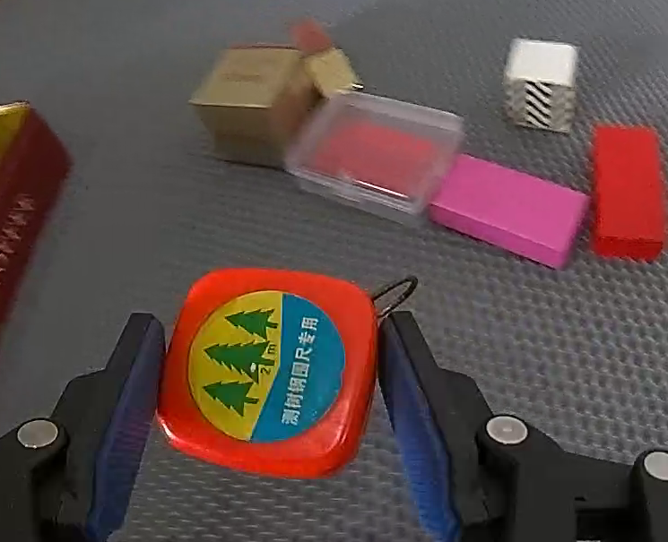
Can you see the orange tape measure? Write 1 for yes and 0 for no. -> 1
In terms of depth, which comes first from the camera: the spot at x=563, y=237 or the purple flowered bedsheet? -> not found
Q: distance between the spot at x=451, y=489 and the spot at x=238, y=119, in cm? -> 21.1 centimeters
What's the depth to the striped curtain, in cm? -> striped curtain not visible
